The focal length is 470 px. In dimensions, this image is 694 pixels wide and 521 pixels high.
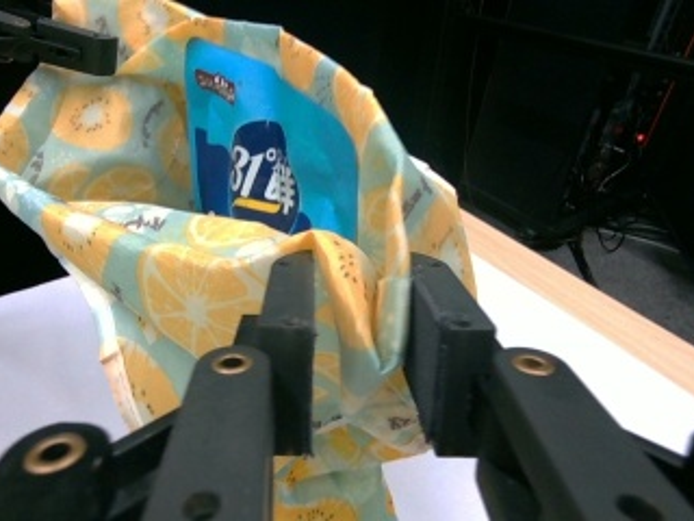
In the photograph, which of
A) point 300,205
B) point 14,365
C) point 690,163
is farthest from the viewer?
point 690,163

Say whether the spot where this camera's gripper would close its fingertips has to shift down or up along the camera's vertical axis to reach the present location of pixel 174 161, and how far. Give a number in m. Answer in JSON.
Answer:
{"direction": "up", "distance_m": 0.071}

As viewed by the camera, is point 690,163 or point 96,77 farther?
point 690,163

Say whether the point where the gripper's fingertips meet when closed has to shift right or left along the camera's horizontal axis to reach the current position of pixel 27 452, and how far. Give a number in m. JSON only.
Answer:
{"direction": "left", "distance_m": 0.040}

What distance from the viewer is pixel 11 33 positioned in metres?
0.256

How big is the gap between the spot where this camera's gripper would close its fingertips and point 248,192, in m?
0.146

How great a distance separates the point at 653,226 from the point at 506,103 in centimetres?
82.3

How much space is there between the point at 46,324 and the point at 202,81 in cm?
30.4

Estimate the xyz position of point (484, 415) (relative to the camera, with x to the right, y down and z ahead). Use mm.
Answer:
(22, 25, 77)

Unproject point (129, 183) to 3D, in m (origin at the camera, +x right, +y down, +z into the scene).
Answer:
(-0.138, -0.049, 0.289)

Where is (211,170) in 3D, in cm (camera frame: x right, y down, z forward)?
(-8.1, -5.3, 27.5)

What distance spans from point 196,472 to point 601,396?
1.392 ft

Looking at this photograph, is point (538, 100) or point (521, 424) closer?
point (521, 424)

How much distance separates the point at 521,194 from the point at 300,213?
162.7 cm

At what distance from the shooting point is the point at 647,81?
1.714 meters

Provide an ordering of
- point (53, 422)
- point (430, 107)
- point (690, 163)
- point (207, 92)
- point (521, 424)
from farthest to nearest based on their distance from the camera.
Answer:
point (690, 163), point (430, 107), point (53, 422), point (207, 92), point (521, 424)

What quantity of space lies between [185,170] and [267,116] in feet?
0.342

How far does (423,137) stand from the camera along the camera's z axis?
1.564 metres

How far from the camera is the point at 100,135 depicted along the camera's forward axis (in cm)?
28.2

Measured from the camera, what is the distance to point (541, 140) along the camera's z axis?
1.565m

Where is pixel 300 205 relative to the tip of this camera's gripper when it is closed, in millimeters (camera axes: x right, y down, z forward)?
(-23, -32, 106)

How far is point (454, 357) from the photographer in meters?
0.077

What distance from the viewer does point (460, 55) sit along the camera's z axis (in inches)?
56.34

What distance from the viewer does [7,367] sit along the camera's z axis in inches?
14.95

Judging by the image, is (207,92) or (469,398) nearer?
(469,398)

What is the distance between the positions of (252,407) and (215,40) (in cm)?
23.3

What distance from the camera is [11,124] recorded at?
0.858 feet
